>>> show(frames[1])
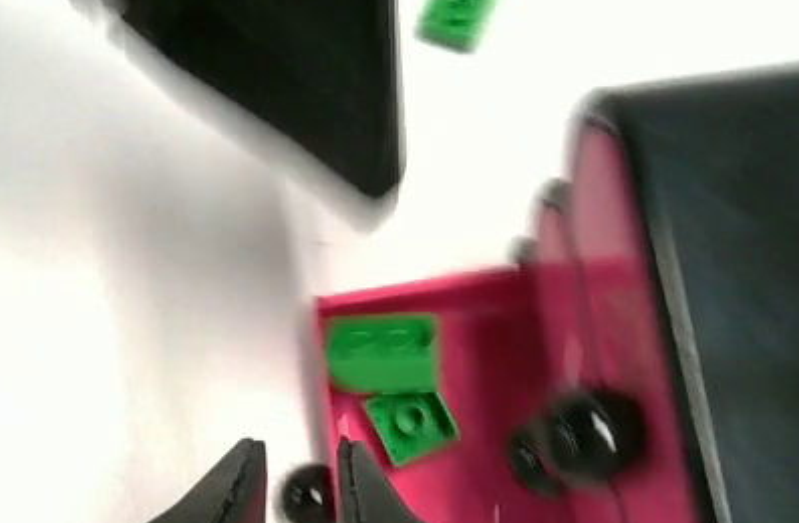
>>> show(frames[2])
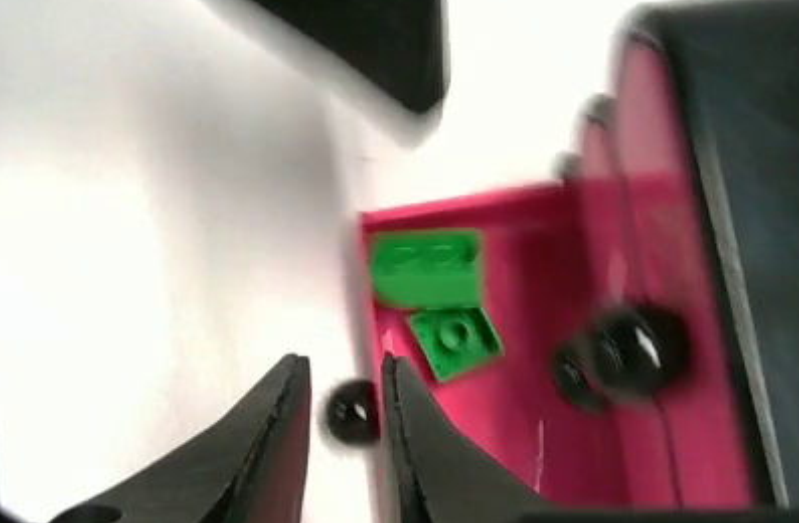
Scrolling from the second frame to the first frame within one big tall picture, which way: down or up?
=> up
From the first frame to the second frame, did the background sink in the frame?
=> no
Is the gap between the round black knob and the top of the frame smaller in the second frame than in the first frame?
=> yes
